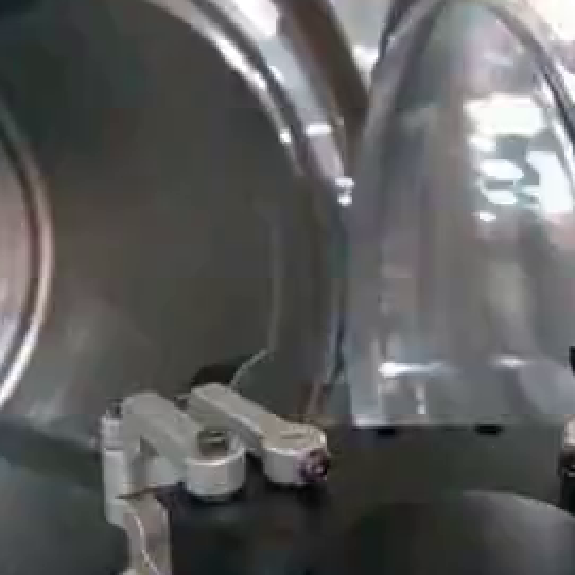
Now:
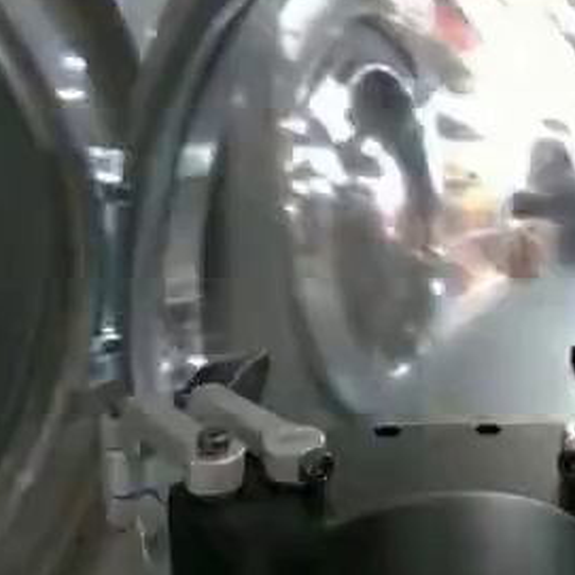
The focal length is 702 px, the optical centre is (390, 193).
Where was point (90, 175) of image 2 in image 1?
[334, 201]
